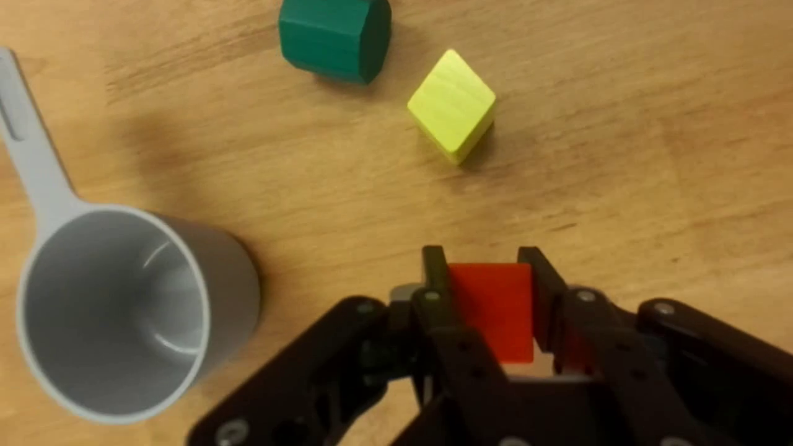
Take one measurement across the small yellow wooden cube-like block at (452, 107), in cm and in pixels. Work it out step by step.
Real size ≈ 2.9 cm
Edges: (427, 133), (481, 79)
Size in pixels = √((481 - 427)² + (133 - 79)²) = 76 px
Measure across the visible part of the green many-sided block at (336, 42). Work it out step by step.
Real size ≈ 5.0 cm
Edges: (280, 42), (389, 42)
Size in pixels = 389 - 280 = 109 px
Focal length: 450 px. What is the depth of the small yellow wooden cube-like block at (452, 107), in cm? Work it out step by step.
Distance = focal length · real size / size in pixels = 450 · 2.9 / 76 = 17.2 cm
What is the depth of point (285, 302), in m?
0.227
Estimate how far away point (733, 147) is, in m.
0.191
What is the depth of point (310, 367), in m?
0.097
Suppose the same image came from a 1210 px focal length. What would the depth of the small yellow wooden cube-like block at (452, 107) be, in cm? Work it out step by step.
Distance = focal length · real size / size in pixels = 1210 · 2.9 / 76 = 46.2 cm
